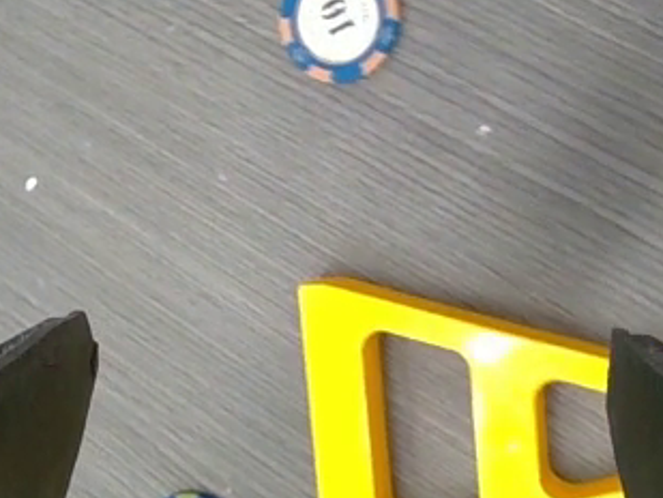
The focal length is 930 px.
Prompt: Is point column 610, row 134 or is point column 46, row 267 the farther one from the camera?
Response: point column 46, row 267

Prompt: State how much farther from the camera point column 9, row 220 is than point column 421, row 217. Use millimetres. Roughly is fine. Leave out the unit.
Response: 67

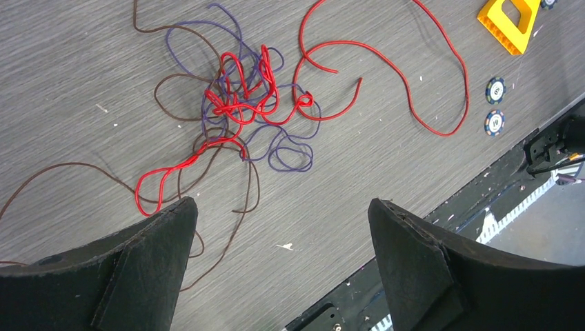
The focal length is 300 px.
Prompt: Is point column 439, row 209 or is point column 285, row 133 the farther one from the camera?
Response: point column 439, row 209

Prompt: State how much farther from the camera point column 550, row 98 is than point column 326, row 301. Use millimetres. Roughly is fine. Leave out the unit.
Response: 88

